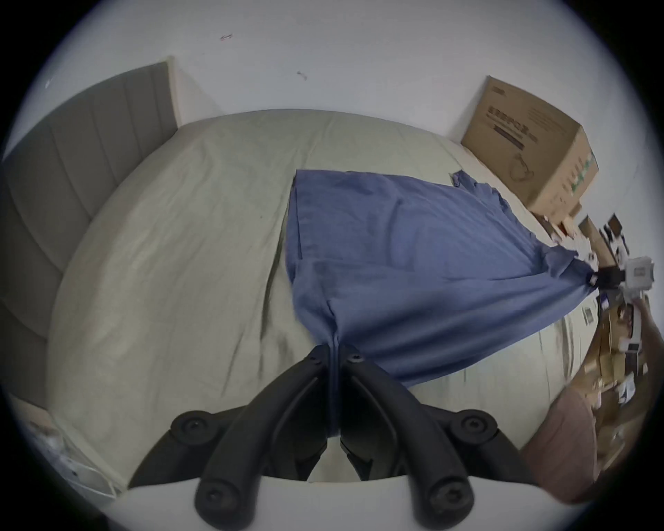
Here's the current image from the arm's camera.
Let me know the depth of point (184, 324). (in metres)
0.178 m.

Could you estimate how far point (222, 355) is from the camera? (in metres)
0.170 m.

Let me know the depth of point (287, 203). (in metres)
0.298 m.

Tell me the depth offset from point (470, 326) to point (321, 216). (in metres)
0.108 m.

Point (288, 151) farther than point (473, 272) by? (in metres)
0.157 m.

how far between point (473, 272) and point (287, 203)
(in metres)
0.310 m.

